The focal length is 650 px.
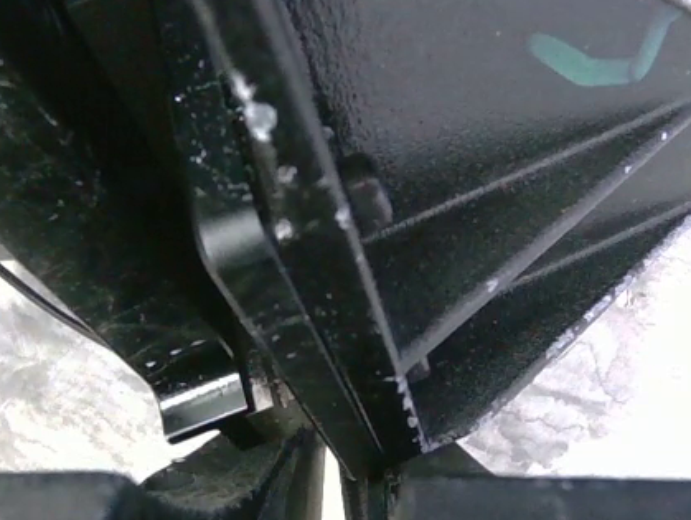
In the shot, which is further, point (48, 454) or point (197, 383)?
point (48, 454)

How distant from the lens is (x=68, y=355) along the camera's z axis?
0.666ft

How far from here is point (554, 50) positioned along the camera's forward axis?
0.061m

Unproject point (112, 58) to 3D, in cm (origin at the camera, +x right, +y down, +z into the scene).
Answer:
(-1.9, -1.6, 5.4)

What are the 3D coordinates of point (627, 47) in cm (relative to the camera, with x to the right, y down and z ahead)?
(2.8, -2.1, 6.4)

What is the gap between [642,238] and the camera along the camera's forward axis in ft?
0.291

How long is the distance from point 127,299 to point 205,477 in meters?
0.025

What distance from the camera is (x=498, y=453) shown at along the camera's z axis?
183mm

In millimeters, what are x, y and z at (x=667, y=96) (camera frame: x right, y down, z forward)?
(36, -18, 71)

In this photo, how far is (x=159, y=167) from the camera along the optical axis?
6.2 centimetres

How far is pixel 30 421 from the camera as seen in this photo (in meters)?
0.208

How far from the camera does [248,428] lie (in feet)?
0.292

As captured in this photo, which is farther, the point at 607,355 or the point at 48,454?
the point at 48,454

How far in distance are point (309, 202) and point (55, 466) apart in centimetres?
19.9

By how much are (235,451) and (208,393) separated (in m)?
0.014

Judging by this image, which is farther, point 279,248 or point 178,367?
point 178,367

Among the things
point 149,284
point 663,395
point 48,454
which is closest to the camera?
point 149,284

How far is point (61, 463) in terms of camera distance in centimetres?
20.8

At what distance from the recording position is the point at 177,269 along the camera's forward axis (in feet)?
0.210

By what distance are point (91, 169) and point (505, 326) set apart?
2.18 inches

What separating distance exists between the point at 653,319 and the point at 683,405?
0.026m

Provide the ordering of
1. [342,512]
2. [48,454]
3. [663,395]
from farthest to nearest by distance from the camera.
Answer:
[48,454]
[663,395]
[342,512]
